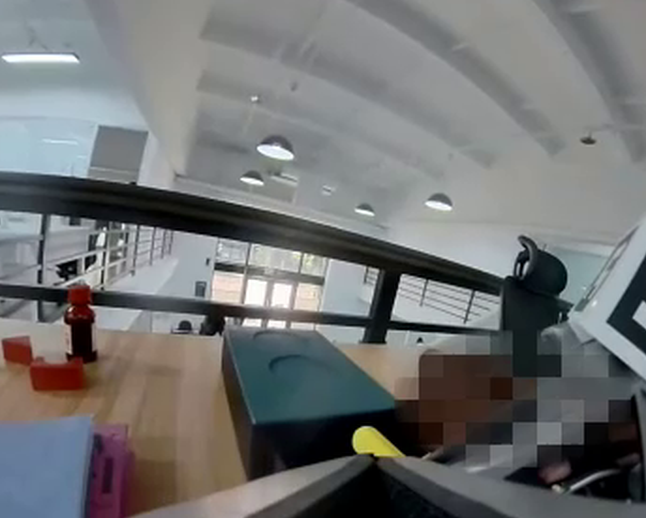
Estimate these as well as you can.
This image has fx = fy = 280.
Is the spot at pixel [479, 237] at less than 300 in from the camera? yep
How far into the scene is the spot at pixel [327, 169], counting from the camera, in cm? 652 cm
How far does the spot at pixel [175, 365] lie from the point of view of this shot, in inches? 15 in
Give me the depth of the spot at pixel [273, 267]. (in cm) 671 cm
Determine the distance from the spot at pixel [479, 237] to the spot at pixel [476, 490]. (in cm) 596 cm
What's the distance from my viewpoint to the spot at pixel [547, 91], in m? 2.94 m
